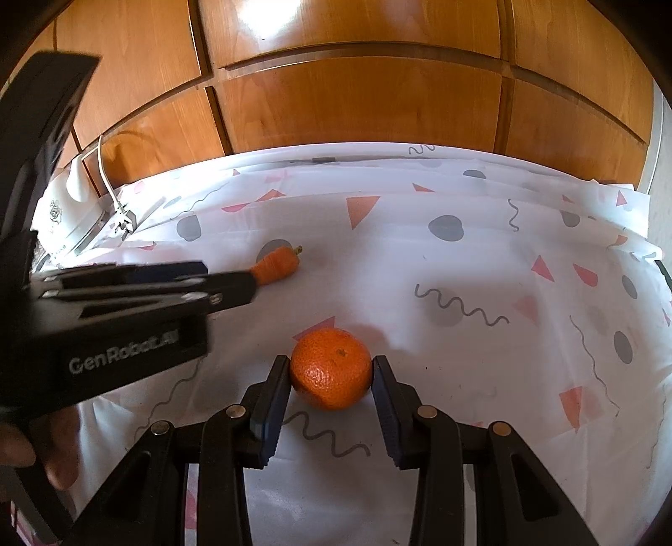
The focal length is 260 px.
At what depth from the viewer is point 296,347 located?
116mm

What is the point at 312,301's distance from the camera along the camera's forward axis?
6.58 inches

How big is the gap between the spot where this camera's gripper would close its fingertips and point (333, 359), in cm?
2.5

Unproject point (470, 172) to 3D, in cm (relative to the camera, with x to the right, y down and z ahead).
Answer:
(16.7, -14.4, 25.0)

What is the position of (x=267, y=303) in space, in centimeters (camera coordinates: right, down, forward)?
(-4.1, 0.7, 16.9)

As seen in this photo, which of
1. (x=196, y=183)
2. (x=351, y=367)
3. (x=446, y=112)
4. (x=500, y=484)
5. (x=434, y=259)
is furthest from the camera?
(x=196, y=183)

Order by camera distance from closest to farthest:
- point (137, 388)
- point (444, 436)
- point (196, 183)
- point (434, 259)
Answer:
point (444, 436) → point (137, 388) → point (434, 259) → point (196, 183)

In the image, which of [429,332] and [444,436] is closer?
[444,436]

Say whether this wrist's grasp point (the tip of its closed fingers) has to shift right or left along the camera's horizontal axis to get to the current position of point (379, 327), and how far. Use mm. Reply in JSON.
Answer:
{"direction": "right", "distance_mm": 28}

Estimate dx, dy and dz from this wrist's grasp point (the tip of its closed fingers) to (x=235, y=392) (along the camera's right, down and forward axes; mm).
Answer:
(-54, 19, 1)

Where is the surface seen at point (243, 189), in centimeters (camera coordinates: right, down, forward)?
(-10.1, -12.1, 27.4)

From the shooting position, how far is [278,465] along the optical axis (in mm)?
102

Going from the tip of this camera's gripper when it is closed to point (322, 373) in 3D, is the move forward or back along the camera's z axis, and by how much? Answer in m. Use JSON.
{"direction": "back", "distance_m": 0.026}

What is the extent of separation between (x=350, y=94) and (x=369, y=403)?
12.71 inches

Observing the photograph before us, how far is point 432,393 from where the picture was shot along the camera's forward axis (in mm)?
119

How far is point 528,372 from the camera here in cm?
11.3

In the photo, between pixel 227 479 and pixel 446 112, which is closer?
pixel 227 479

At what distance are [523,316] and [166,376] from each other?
0.781 feet

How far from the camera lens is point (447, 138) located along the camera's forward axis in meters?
0.267

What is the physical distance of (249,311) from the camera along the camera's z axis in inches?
6.53

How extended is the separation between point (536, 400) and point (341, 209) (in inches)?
7.44

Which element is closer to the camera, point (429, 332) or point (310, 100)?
point (429, 332)

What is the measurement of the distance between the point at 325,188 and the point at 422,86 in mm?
184

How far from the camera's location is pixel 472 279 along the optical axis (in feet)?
0.532

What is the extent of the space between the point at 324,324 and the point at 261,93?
11.99 inches

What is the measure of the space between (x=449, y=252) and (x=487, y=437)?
144mm

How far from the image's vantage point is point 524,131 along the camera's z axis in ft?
0.729
